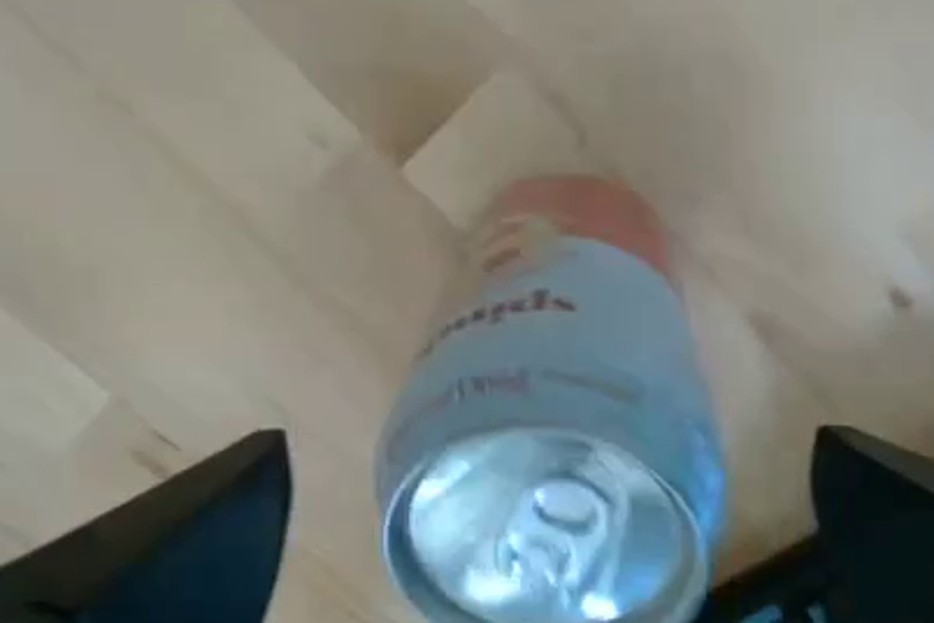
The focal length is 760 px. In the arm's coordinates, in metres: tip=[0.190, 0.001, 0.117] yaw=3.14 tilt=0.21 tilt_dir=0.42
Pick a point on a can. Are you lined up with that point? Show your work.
Can: pixel (547, 461)
Going straight down, the gripper lands at: (556, 448)
Error right in the image: about -0.002 m
Error up in the image: about -0.004 m
Image right, in the arm's axes = (cos(yaw), sin(yaw)) = (cos(3.14), sin(3.14)) = (-1.000, 0.002)
Image up, in the arm's axes = (-sin(yaw), cos(yaw)) = (-0.002, -1.000)
Move = error right * image right + error up * image up = -0.002 * (-1.000, 0.002) + (-0.004) * (-0.002, -1.000) = (0.002, 0.004) m
Goal = tip + move = (0.190, 0.001) + (0.002, 0.004) = (0.192, 0.005) m
Length of the move = sqrt(0.002^2 + 0.004^2) = 0.004 m
Lined up (within 0.02 m)? 0.004 < 0.02, so yes
